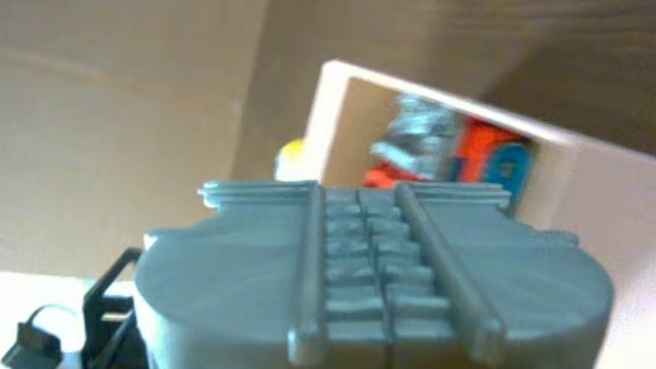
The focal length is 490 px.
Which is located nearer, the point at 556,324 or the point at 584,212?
the point at 556,324

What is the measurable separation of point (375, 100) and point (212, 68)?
0.706 m

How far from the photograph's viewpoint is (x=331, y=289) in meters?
0.067

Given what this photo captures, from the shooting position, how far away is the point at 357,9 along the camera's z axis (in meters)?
0.536

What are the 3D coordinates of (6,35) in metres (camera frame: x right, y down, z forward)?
(-0.523, -0.242, 0.810)

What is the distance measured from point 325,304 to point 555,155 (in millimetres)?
226

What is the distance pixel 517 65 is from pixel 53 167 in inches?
34.35

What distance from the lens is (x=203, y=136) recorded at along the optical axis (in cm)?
97.8

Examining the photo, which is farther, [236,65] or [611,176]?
[236,65]

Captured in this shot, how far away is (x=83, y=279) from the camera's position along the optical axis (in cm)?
99.1

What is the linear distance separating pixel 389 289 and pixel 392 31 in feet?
1.376

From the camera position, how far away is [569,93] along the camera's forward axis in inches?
9.90

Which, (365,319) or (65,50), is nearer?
(365,319)

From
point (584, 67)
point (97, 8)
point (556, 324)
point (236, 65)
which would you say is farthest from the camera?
point (236, 65)

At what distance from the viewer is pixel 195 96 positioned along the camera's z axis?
947mm

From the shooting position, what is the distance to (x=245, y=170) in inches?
35.32

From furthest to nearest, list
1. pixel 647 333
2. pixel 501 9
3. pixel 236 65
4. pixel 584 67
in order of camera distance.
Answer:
pixel 236 65
pixel 501 9
pixel 584 67
pixel 647 333

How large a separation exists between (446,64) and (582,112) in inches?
5.38

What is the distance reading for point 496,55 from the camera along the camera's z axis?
1.023 ft

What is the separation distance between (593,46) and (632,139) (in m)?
0.057

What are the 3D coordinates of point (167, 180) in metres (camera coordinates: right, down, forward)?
(-0.320, -0.007, 0.984)

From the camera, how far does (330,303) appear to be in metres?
0.062

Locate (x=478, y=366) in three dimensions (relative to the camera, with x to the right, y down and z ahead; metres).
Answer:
(0.018, 0.022, 0.057)
